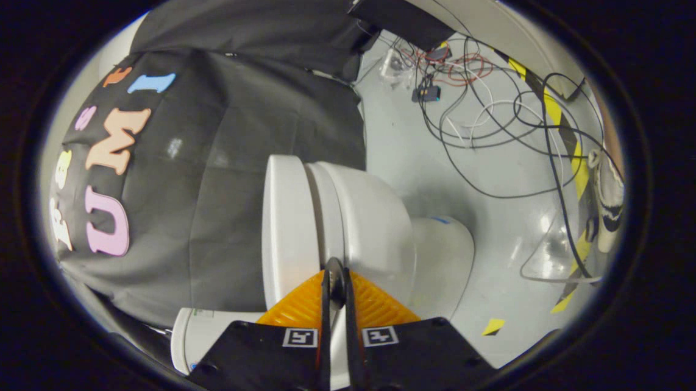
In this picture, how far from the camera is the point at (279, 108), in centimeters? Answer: 77.5 centimeters, roughly.
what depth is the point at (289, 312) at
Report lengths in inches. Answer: Looks like 3.3 inches.
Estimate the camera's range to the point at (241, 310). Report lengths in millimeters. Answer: That's 547 millimeters.
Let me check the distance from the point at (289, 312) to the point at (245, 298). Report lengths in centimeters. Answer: ~70.2 centimeters
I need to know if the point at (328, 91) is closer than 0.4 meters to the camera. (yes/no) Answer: no
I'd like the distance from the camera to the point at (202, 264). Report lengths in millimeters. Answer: Roughly 525 millimeters from the viewpoint.
